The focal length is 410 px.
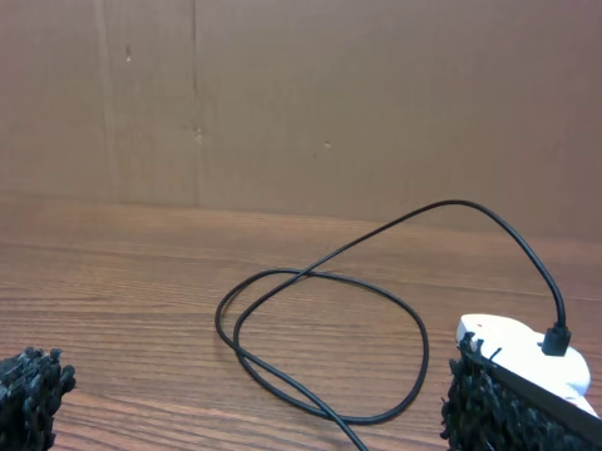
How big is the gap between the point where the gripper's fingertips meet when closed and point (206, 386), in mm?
253

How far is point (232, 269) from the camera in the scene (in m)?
0.48

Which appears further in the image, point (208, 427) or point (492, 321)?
point (492, 321)

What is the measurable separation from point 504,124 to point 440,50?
0.14 metres

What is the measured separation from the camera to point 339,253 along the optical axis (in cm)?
53.8

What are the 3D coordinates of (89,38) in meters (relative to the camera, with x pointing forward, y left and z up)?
(0.547, 0.301, 0.268)

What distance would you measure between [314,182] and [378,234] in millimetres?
122

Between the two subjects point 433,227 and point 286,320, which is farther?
point 433,227

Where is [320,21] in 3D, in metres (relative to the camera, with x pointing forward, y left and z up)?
(0.535, -0.024, 0.267)

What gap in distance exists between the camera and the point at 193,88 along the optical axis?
573 millimetres

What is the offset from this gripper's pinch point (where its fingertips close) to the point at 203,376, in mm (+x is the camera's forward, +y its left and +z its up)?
(235, 70, -90)

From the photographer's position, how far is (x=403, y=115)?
0.58 metres

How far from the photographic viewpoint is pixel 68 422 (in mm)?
276

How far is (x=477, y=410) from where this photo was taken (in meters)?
0.09

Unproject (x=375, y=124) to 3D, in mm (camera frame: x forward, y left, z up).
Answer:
(585, -103, 142)

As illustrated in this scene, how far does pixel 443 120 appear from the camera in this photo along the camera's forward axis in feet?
1.91

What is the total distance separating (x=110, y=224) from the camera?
567mm

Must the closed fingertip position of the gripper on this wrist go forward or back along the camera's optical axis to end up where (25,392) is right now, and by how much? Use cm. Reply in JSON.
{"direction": "back", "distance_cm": 1.9}

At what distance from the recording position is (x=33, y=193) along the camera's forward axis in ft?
2.12

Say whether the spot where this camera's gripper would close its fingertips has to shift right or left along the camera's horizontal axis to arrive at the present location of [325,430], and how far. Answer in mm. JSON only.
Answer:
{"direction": "right", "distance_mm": 27}

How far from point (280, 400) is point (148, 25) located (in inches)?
20.04

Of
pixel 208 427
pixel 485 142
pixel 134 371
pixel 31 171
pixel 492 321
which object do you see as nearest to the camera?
pixel 208 427

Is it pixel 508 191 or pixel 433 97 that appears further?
pixel 508 191

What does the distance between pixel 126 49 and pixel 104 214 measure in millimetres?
245

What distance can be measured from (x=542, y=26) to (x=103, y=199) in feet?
2.19

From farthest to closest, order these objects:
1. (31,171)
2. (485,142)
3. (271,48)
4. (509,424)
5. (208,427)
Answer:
(31,171), (485,142), (271,48), (208,427), (509,424)

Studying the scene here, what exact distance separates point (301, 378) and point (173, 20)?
486mm
